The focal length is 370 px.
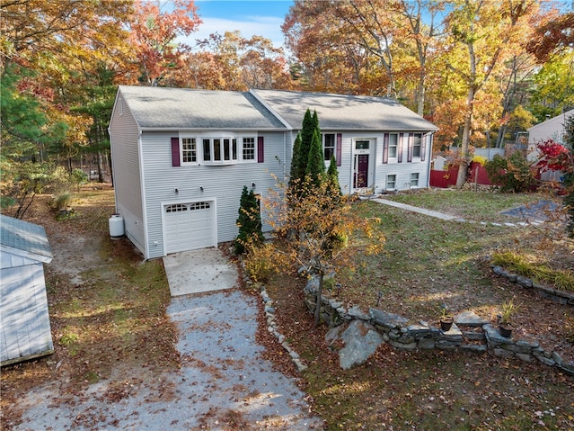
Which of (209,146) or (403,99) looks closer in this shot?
(209,146)

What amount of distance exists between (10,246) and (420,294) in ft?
30.8

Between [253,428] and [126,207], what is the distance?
13.6 meters

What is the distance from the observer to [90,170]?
3659 cm

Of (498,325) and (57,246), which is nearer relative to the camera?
(498,325)

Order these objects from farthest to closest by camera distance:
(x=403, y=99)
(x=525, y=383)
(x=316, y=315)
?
(x=403, y=99)
(x=316, y=315)
(x=525, y=383)

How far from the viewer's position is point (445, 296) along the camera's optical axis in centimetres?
919

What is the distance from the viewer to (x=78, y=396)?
282 inches

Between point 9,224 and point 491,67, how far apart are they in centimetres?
2437

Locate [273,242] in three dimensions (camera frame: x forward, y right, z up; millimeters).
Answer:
(15212, -551, -1102)

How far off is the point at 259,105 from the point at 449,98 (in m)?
21.1

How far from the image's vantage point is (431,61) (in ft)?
88.1

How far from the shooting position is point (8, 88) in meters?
12.3

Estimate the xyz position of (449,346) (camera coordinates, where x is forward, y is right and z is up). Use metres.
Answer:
(7.44, 3.26, -2.63)

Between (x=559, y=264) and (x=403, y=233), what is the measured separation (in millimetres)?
4721

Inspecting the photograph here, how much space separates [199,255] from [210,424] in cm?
891

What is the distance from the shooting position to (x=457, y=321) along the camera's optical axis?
7964 mm

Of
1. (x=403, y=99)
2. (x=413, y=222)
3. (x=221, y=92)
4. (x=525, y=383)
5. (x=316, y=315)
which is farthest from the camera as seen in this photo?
(x=403, y=99)

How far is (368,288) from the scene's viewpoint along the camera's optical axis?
32.1ft

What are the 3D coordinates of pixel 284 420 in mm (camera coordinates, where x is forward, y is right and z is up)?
(6457, -47, -3557)

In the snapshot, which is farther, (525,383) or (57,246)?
(57,246)

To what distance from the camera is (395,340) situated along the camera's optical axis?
777 cm

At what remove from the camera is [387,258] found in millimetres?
11528
